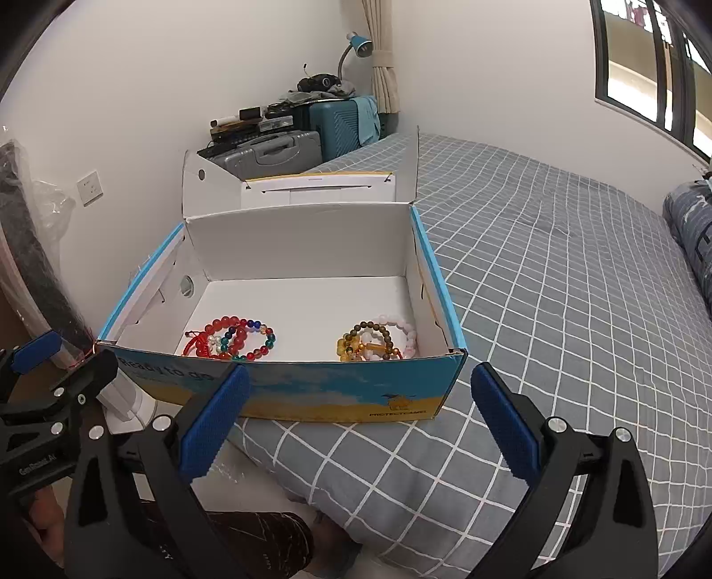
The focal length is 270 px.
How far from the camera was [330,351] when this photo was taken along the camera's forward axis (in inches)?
12.54

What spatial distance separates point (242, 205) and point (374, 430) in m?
0.544

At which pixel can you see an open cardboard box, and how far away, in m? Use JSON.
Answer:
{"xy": [337, 392], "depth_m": 0.204}

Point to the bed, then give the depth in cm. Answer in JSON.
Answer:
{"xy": [556, 285], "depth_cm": 40.9}

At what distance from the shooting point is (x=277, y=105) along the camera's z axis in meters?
0.933

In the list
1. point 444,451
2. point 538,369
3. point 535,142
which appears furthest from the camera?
point 535,142

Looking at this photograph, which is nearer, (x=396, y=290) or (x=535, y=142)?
(x=396, y=290)

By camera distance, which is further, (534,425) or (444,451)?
(444,451)

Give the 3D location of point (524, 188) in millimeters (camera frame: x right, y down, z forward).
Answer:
(569, -359, 805)

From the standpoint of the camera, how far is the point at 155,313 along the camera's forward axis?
0.914 ft

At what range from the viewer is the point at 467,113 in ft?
3.386

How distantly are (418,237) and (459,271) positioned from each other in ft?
0.563

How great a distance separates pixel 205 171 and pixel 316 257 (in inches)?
10.57

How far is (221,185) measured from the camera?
0.465 meters

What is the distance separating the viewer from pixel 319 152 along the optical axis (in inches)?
40.03

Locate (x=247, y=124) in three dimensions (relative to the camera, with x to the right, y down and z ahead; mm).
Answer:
(-451, -641, 849)

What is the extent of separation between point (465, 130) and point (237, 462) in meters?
1.633

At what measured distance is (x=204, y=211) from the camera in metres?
0.402

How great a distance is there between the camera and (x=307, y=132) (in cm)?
93.7
